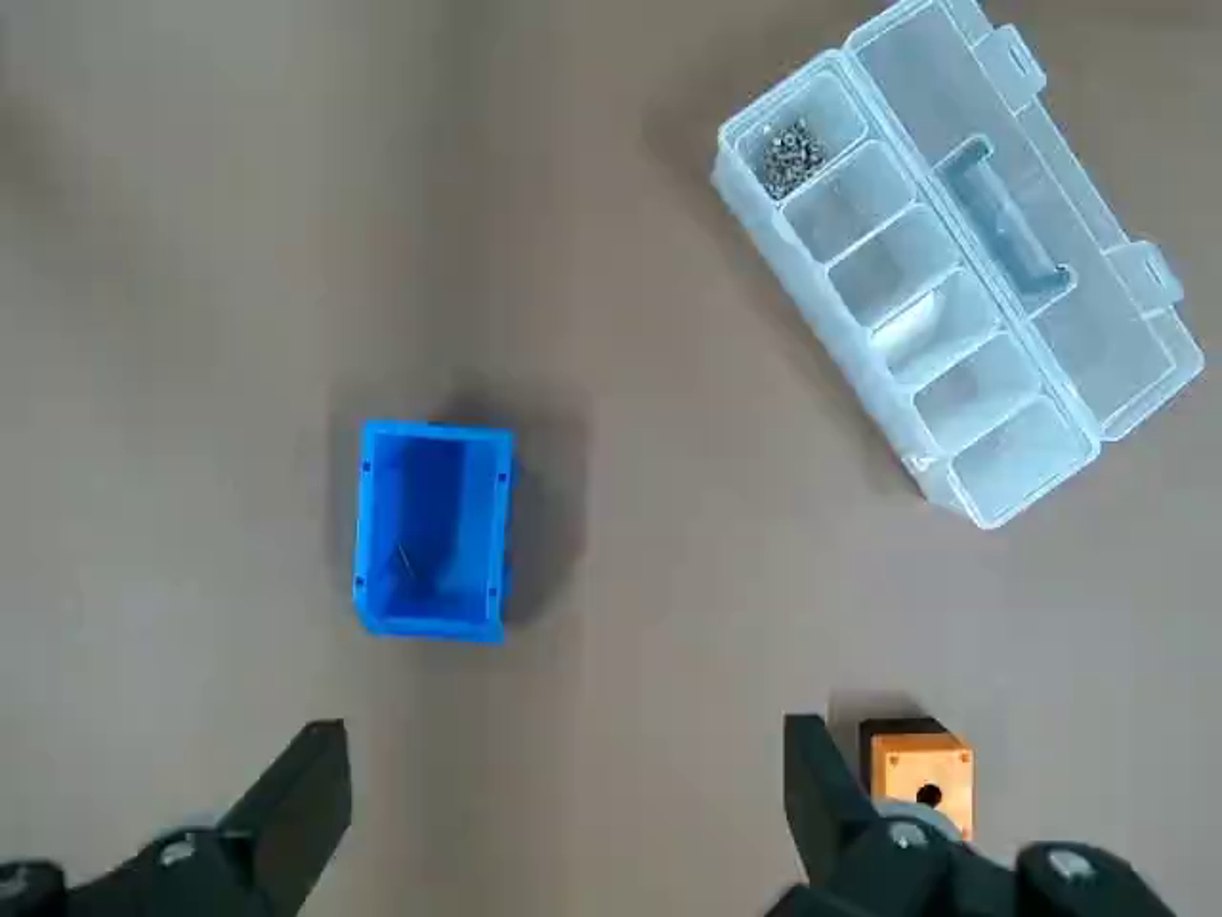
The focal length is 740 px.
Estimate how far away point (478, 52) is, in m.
0.61
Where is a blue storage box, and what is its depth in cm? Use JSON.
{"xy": [434, 482], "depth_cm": 63.5}
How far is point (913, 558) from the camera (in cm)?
64.2
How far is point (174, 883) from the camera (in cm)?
8.9
